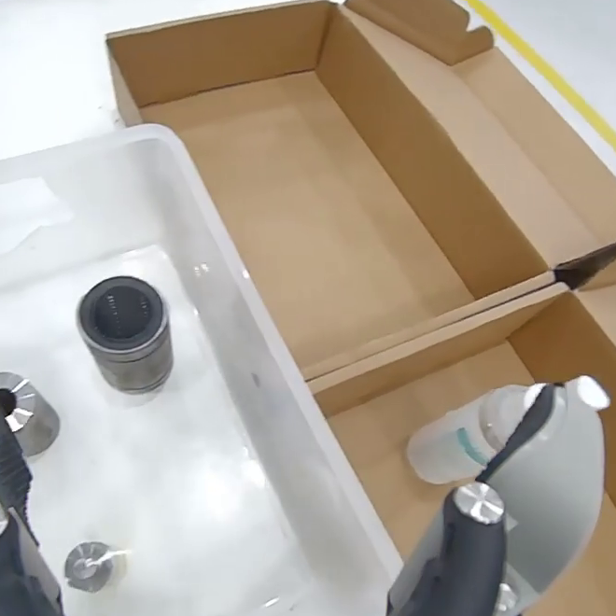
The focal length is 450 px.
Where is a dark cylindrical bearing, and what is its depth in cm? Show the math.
Position in the image: (122, 312)
Edges: (91, 353), (167, 315)
Apparent span = √((167 − 91)² + (353 − 315)²) = 85 px
Physical span ≈ 4.6 cm
Distance = focal length × physical span / apparent span = 450 × 4.6 / 85 = 24.4 cm
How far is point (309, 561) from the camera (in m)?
0.272
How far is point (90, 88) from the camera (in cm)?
41.3
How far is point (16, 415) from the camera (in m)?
0.245
